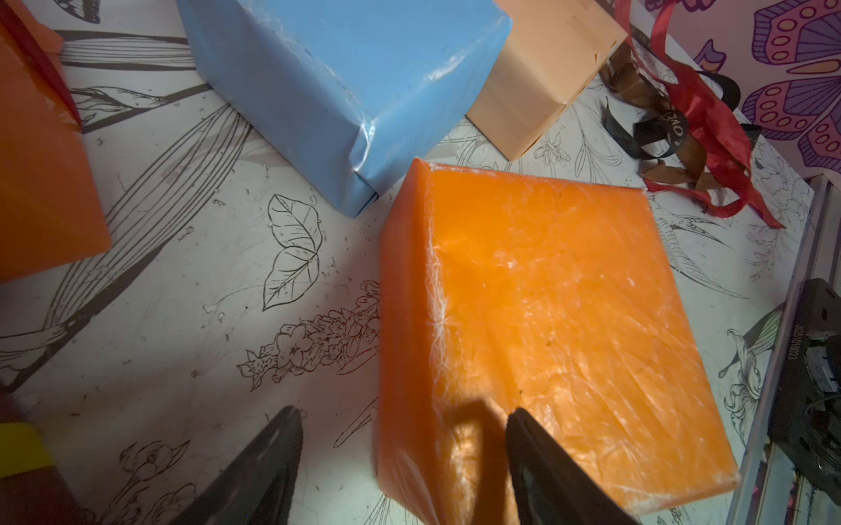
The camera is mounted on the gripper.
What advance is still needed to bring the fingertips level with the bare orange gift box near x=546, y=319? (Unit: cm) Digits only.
3

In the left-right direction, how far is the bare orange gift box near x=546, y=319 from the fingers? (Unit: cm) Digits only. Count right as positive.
+6

